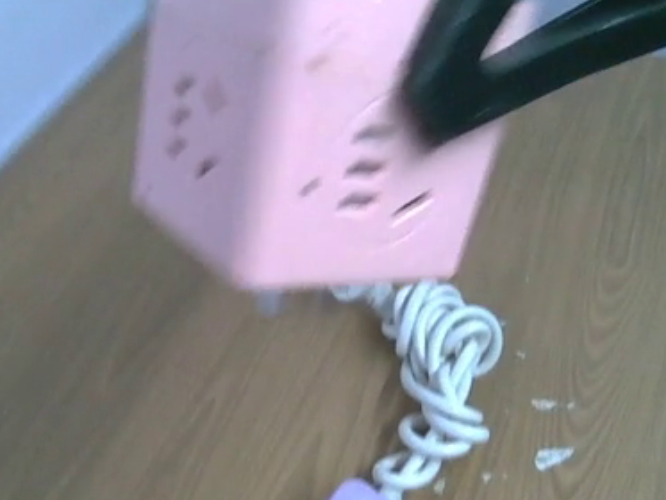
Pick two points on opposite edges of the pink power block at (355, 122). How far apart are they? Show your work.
Real size ≈ 7.6 cm
Edge pixels: (144, 99), (499, 138)
Size in pixels = √((499 − 144)² + (138 − 99)²) = 357 px
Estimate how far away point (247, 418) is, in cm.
41.9
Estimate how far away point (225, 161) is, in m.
0.13
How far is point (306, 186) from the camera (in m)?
0.13
